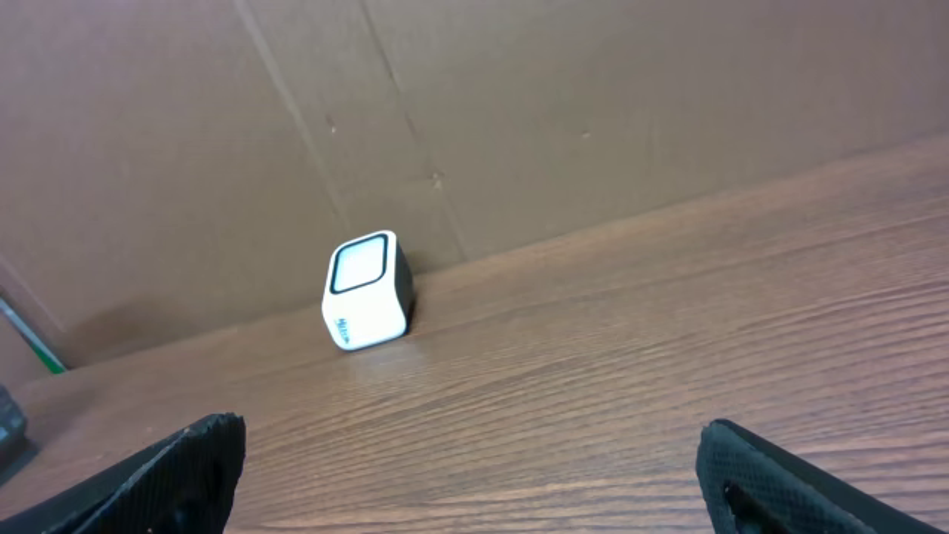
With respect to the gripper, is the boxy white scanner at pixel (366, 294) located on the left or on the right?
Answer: left
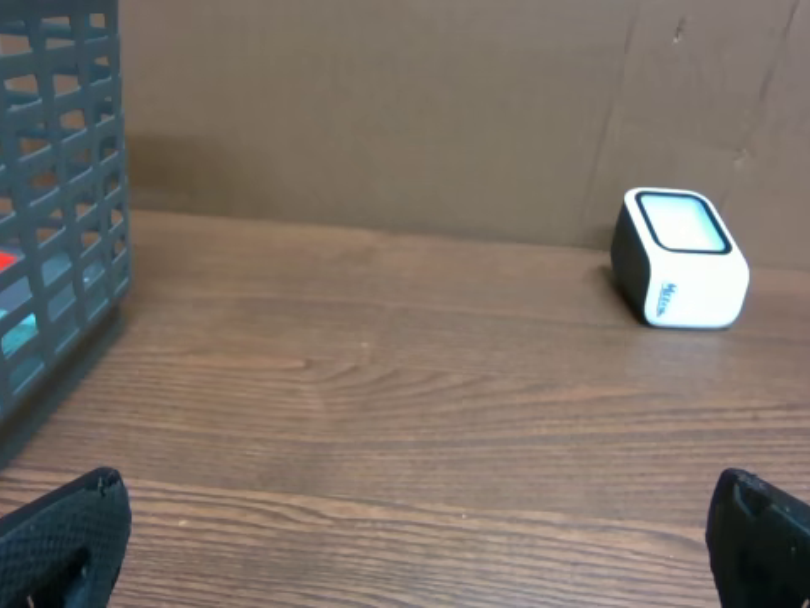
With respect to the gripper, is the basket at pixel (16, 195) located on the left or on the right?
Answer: left
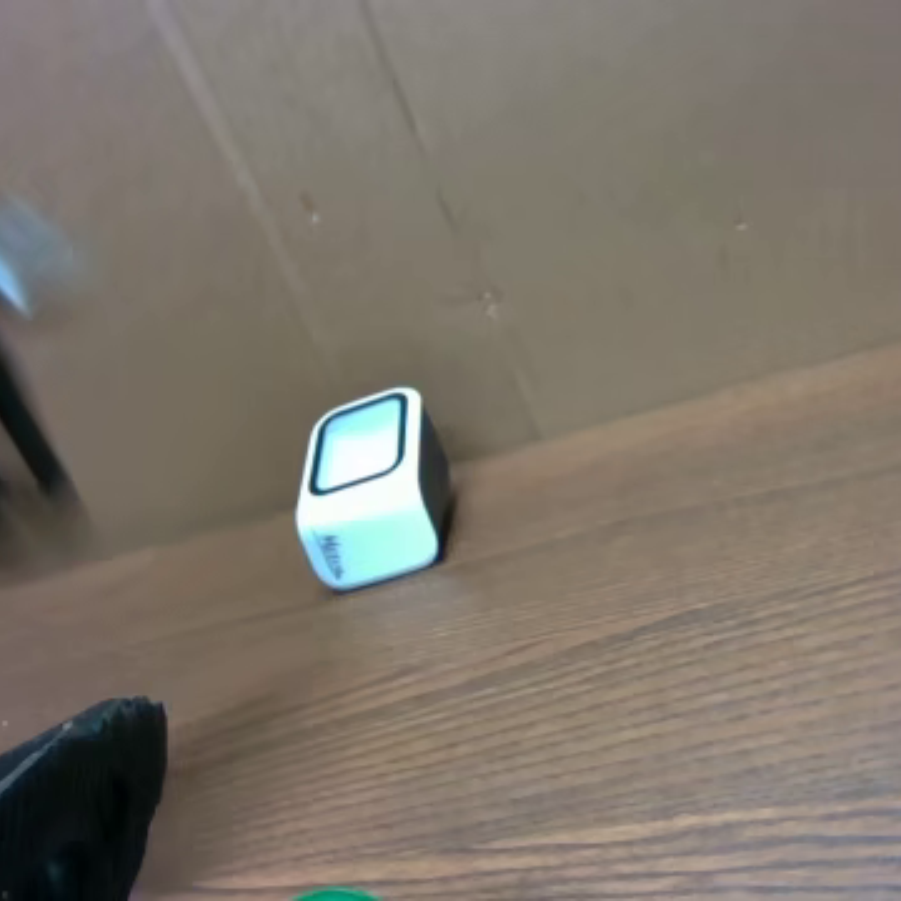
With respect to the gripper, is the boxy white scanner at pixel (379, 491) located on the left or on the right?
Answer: left
